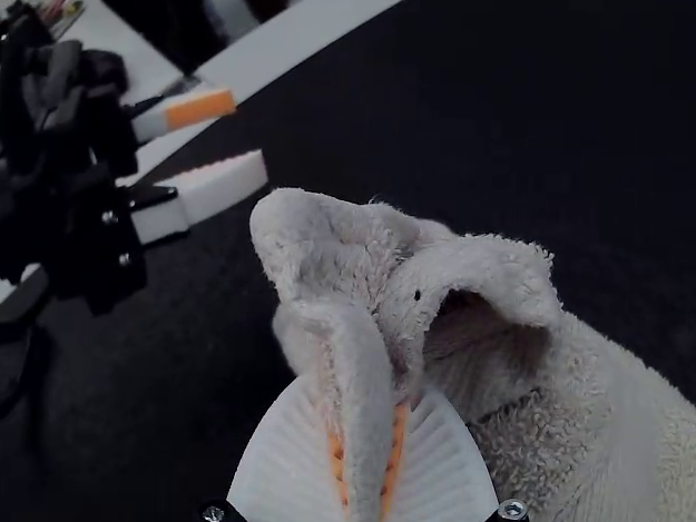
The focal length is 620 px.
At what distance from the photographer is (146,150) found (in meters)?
0.519

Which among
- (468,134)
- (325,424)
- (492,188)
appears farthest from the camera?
(468,134)

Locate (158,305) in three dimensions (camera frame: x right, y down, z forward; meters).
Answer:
(-0.114, 0.026, 0.356)

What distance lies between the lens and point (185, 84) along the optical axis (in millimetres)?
655

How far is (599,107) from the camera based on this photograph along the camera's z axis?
0.308 metres

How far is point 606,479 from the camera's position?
14.5 cm

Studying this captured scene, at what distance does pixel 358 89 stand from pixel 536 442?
32.8 cm

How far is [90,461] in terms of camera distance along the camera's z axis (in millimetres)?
293

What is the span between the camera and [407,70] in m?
0.415

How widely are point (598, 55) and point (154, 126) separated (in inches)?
10.75

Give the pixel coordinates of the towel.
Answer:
(595, 406)

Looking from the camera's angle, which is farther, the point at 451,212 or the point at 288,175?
the point at 288,175

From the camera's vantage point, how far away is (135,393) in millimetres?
314

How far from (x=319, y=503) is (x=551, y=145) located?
253mm

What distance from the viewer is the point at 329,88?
44.6cm

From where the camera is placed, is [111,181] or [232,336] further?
[232,336]

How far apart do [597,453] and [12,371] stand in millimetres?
397

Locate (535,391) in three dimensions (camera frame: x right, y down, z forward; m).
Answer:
(0.048, 0.033, 0.149)
